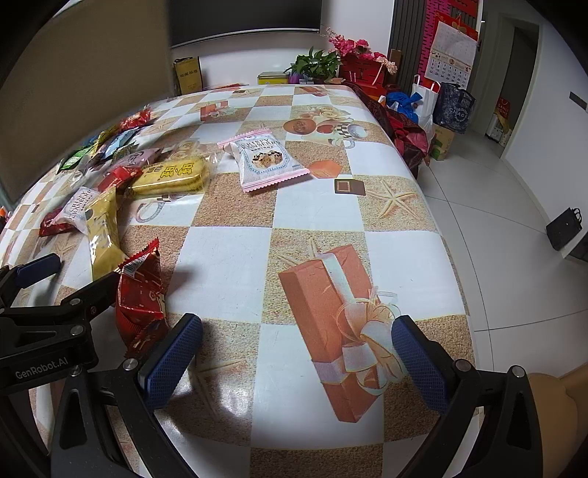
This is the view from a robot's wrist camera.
Q: Could you figure out which of the surface at (410, 248) and the surface at (332, 335) is farther away? Tell me briefly.
A: The surface at (410, 248), I'd say.
Q: Any idea how far the surface at (269, 260) is from the surface at (230, 71)? Roughly is fine. Tell me briefly.
A: It comes to 171cm.
Q: Find a white-pink packet. Give the pixel, then the depth in cm.
A: (265, 160), 17cm
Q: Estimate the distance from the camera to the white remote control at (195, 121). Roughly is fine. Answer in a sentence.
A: I don't see the white remote control anywhere in the frame.
